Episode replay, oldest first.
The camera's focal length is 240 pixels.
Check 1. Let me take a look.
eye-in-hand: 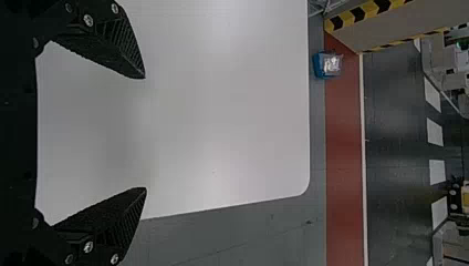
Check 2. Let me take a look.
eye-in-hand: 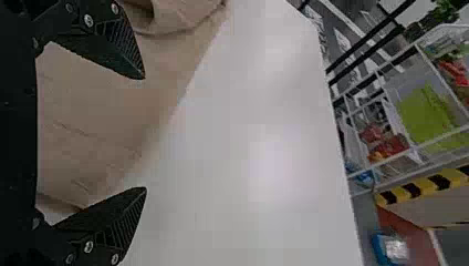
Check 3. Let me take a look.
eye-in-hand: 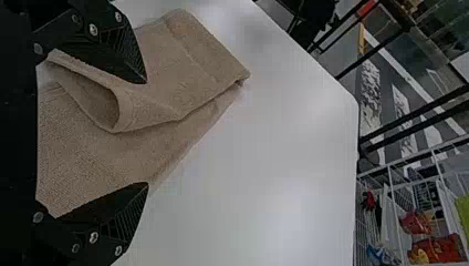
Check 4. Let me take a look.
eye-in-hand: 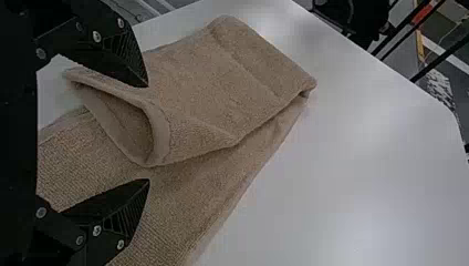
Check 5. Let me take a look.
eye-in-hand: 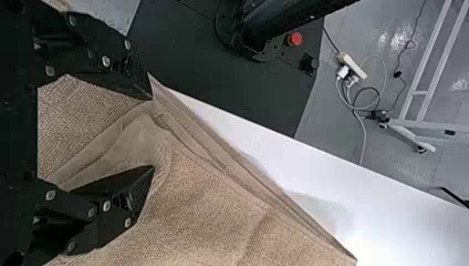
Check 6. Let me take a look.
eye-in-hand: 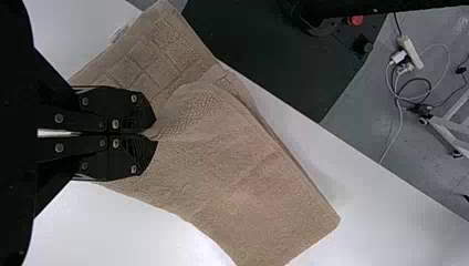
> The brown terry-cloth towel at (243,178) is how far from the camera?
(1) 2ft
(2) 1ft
(2)
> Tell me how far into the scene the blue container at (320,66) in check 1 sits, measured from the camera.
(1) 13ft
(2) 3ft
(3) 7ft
(3)
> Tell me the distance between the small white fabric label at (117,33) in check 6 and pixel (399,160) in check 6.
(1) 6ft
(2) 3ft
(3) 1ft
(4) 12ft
(1)
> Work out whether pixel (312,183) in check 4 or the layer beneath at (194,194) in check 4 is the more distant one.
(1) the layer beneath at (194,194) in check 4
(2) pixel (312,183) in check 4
(2)
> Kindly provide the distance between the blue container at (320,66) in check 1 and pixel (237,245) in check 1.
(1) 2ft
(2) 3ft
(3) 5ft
(3)
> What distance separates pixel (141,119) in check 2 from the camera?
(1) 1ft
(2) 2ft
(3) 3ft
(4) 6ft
(1)
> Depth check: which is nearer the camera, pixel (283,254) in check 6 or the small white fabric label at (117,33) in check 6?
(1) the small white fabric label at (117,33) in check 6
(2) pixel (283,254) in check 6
(1)
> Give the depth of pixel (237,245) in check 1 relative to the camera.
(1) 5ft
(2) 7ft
(1)
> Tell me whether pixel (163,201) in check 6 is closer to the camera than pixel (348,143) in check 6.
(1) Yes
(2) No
(1)
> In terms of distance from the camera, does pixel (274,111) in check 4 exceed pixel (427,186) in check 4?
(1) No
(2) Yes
(1)
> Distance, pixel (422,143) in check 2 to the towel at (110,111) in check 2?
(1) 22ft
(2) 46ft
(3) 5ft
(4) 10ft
(3)
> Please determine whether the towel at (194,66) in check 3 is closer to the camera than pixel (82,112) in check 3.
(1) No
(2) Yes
(1)
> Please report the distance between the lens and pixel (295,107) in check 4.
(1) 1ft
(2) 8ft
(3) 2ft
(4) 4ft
(1)
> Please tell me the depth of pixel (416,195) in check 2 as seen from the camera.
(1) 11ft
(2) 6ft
(2)
